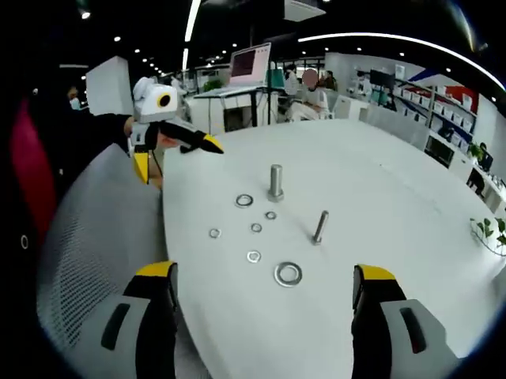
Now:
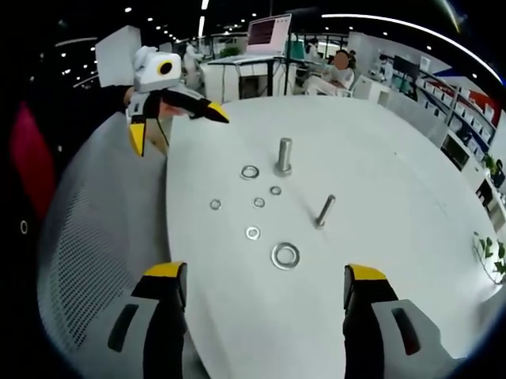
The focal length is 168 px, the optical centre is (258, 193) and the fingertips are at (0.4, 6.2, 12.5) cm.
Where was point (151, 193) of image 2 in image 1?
[148, 226]
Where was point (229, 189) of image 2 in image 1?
[226, 218]
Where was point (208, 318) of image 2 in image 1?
[209, 338]
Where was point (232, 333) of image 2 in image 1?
[235, 351]
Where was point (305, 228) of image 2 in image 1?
[303, 246]
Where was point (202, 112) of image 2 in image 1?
[197, 144]
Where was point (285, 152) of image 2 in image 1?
[277, 178]
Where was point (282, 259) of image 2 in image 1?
[285, 278]
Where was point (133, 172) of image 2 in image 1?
[130, 204]
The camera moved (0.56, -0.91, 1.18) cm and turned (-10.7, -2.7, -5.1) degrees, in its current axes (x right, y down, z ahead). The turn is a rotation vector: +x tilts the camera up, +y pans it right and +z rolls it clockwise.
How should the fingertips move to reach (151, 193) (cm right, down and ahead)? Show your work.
In image 1: (148, 226)
Lens distortion: too large to triangulate
Depth ≈ 25.2 cm
Right of the camera ≈ -18.9 cm
Down from the camera ≈ 0.1 cm
From the fingertips = (right, down, depth) − fingertips = (-18.9, 0.1, 25.2) − (0.4, 6.2, 12.5) = (-19.3, -6.1, 12.7) cm
Between the fingers? no
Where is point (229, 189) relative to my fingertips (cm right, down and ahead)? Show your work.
In image 1: (226, 218)
Lens distortion: small
With the camera's turn undone = (226, 218) rotated by (10.7, 2.7, 5.1) degrees = (234, 184)
Disparity in x = 234 − 229 = 5 px, too small to triangulate
Depth ≈ 27.5 cm
Right of the camera = (x − centre x) × depth ÷ focal length = (229 − 258) × 27.5 ÷ 168 = -4.7 cm
Down from the camera = (y − centre y) × depth ÷ focal length = (189 − 193) × 27.5 ÷ 168 = -0.7 cm
From the fingertips = (right, down, depth) − fingertips = (-4.7, -0.7, 27.5) − (0.4, 6.2, 12.5) = (-5.1, -6.9, 15.0) cm
Between the fingers? no
